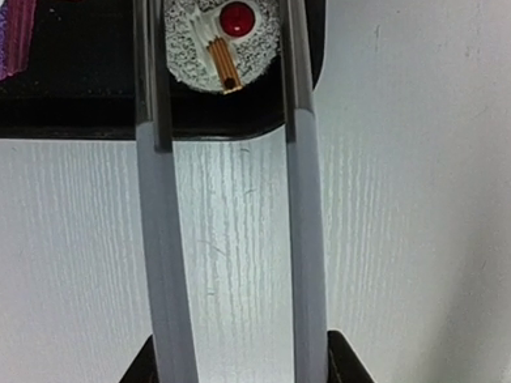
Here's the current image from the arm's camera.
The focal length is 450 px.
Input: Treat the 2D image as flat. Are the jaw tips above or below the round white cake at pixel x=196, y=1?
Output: In the 2D image, the jaw tips are below the round white cake at pixel x=196, y=1.
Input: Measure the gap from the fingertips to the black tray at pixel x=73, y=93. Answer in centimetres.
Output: The black tray at pixel x=73, y=93 is 15.4 cm away.
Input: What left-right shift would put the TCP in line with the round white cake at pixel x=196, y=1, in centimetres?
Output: Close to 1.8 cm to the left.
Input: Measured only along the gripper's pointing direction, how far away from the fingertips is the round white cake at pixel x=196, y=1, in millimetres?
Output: Close to 110 mm.
